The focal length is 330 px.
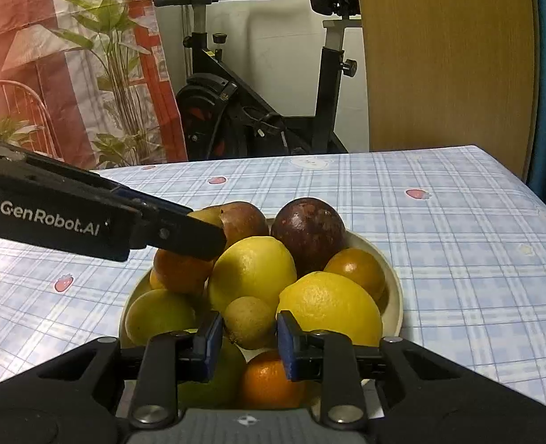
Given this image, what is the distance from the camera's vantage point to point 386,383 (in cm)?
7.8

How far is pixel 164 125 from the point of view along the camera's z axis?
1.211 metres

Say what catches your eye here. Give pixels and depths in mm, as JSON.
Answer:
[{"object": "bowl", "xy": [394, 299], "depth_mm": 204}, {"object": "exercise bike", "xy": [250, 112], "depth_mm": 967}, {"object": "lemons", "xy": [252, 268], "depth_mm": 197}]

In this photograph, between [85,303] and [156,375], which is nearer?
[156,375]

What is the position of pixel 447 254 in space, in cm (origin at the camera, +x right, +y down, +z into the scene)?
(15.8, 2.7, 27.0)

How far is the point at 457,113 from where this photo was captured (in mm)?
484

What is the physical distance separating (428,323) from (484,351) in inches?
1.88

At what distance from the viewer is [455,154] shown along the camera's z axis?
46.5cm

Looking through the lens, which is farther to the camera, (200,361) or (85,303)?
(85,303)

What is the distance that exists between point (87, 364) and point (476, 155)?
1.827 ft

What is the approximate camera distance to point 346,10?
0.769 meters

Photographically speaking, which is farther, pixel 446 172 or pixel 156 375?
pixel 446 172

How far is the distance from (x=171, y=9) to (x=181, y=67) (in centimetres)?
34.0

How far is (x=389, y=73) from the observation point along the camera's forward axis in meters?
0.523

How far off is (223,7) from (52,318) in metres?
1.515

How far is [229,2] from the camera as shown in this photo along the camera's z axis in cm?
127.1

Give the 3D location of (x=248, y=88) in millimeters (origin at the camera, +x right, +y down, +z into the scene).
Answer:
(-82, -489, 1145)

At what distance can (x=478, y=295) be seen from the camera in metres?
0.223
